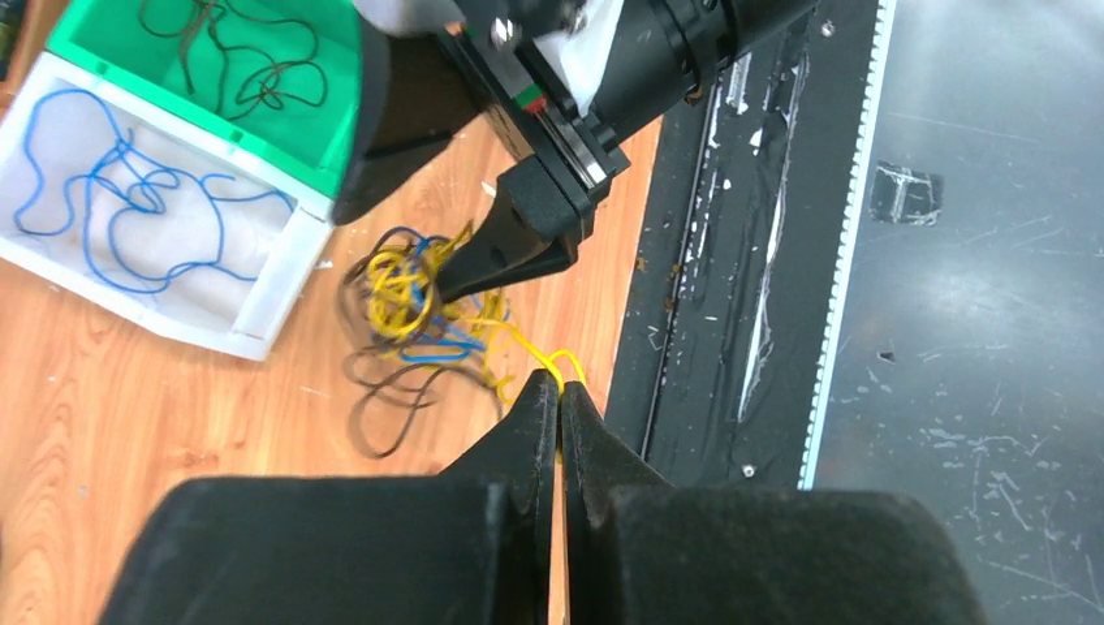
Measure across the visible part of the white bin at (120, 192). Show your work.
Real size ~ 11.9 cm
Edges: (102, 305), (192, 126)
Size in pixels = sqrt((192 - 102)**2 + (305 - 126)**2) = 200 px
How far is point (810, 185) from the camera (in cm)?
43.6
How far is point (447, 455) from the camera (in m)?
0.413
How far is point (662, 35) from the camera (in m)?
0.164
